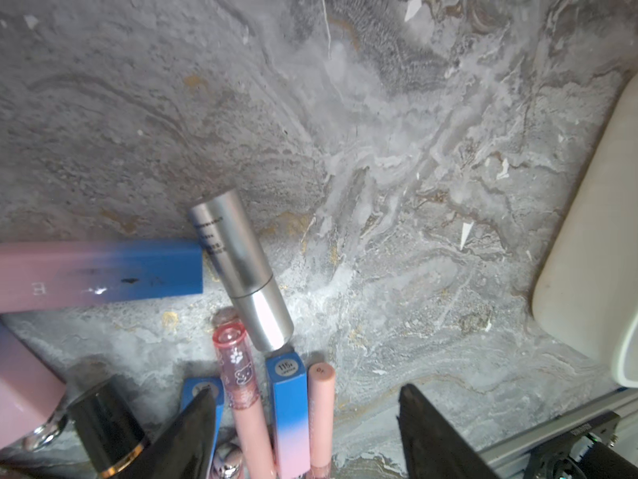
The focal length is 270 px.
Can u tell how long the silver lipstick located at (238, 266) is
7.4 centimeters
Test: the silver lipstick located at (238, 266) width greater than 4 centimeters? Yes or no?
no
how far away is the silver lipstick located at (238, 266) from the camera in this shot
11.6 centimeters
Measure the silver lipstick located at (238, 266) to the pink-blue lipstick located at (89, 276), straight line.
5.5 centimeters
